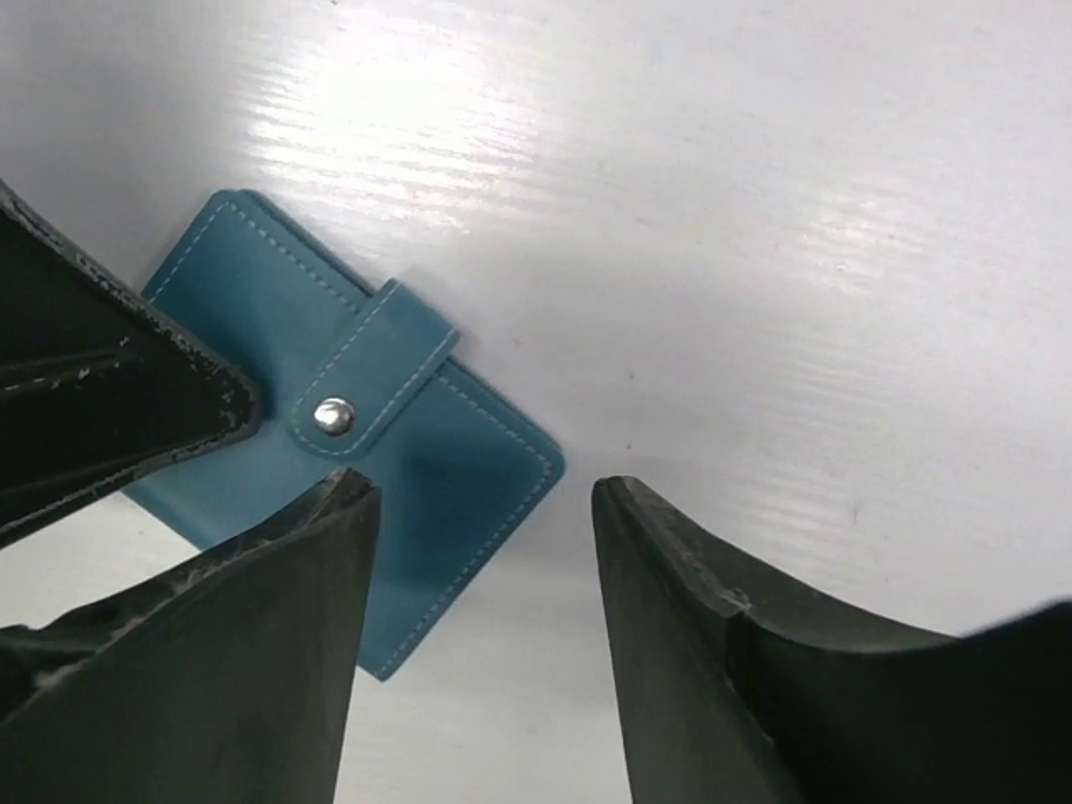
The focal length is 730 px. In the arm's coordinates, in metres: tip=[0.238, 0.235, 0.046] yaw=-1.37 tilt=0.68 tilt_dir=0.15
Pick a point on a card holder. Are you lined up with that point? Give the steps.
Card holder: pixel (381, 411)
Spot straight below the gripper: (480, 442)
Error right in the image ≈ -0.025 m
Error up in the image ≈ 0.009 m
Image right, in the arm's axes = (cos(yaw), sin(yaw)) = (cos(-1.37), sin(-1.37)) = (0.199, -0.980)
Image up, in the arm's axes = (-sin(yaw), cos(yaw)) = (0.980, 0.199)
Move = error right * image right + error up * image up = -0.025 * (0.199, -0.980) + 0.009 * (0.980, 0.199) = (0.004, 0.026) m
Target = tip + move = (0.238, 0.235) + (0.004, 0.026) = (0.242, 0.261) m
Distance to move = sqrt(0.004^2 + 0.026^2) = 0.026 m
Lined up (within 0.02 m)? 0.026 >= 0.02, so no
